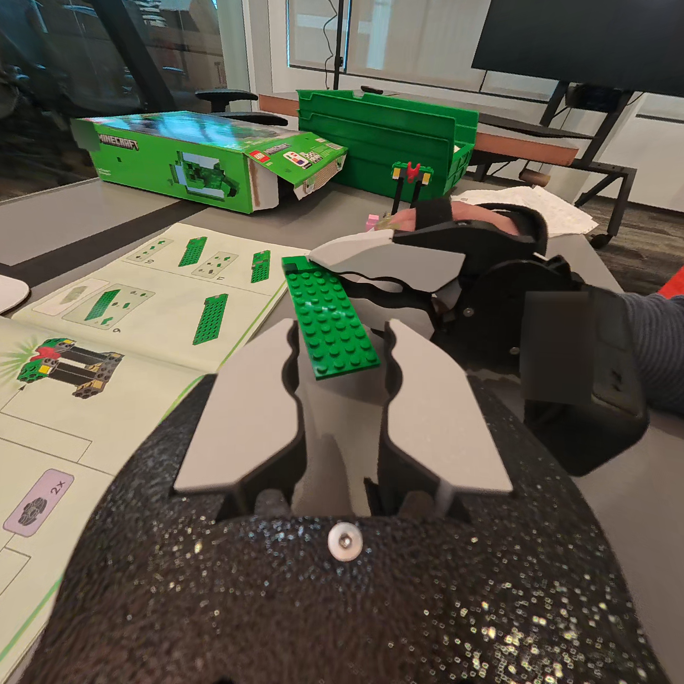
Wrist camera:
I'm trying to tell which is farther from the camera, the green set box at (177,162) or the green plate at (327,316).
The green set box.
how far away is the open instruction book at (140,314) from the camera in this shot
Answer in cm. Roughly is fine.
24 cm.
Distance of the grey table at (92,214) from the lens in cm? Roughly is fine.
36 cm.
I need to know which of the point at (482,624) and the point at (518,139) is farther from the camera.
The point at (518,139).
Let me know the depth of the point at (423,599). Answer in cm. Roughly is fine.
4 cm.
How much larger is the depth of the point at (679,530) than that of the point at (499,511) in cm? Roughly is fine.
10 cm.
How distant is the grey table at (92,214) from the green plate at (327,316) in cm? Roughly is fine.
40 cm.
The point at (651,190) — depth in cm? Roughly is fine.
306 cm.
